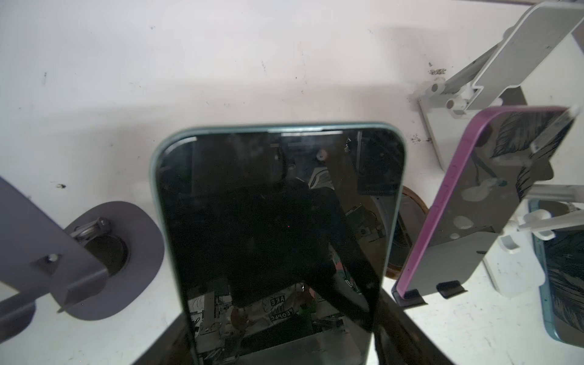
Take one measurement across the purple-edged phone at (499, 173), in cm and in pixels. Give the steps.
True size ~ 15.1 cm
Endpoints: (443, 296), (530, 106)
Size in the image = sqrt((530 - 443)**2 + (296 - 106)**2) = 209 px
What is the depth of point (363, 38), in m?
0.29
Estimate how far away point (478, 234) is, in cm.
14.8
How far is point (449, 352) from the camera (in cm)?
19.5
